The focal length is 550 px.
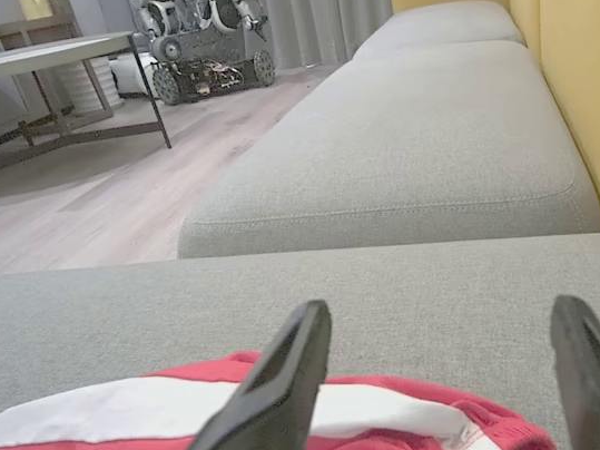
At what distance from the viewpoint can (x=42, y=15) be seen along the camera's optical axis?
10.497 feet

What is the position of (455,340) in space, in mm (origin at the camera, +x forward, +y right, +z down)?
(330, 96, 72)

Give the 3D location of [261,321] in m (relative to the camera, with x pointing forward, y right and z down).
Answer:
(0.410, -0.027, 0.070)

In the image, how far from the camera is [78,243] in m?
1.749

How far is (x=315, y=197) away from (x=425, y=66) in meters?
0.677

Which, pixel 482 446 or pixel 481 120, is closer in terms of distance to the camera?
pixel 482 446

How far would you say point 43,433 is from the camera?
11.46 inches

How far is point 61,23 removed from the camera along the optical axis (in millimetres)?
3243

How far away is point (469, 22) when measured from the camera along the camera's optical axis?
1968mm

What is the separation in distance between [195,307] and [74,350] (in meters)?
0.088

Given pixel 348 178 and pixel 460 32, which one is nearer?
pixel 348 178

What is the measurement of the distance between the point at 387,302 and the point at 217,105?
9.673 feet

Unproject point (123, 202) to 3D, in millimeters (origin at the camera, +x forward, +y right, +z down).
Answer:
(2018, -570, -69)

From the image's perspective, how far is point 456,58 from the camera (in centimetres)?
129.4

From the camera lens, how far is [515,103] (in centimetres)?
89.5

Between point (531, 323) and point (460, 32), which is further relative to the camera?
point (460, 32)

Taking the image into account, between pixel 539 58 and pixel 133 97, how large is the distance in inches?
117.01

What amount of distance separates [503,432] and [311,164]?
23.76 inches

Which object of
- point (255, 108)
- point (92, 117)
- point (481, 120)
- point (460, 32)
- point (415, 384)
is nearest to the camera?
point (415, 384)

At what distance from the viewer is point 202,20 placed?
357.6 centimetres

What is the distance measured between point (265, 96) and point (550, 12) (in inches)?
86.32

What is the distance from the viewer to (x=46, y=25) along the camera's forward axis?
3132 millimetres

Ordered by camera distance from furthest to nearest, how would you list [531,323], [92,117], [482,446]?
[92,117]
[531,323]
[482,446]
